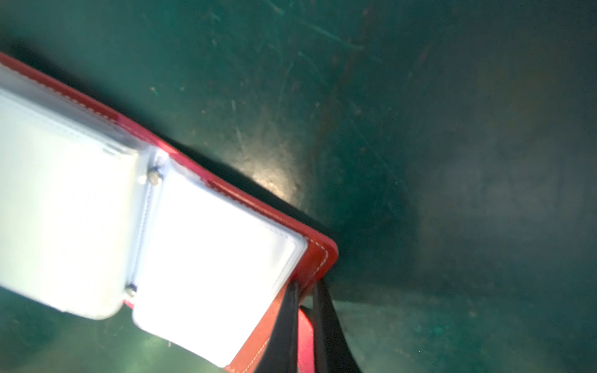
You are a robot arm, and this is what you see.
Is the separation between the sleeves located at column 209, row 258 and the camera under 5cm? (Y/N)
Answer:
N
How far does the sleeves located at column 209, row 258 sit from the surface at column 52, row 204?
Answer:
6.9cm
Estimate depth: the surface at column 57, row 260.
Answer:
9.6cm
Give me the depth of the surface at column 89, row 54.
Answer:
7.2cm
please estimate depth for the surface at column 272, row 235
Answer:
8.1cm
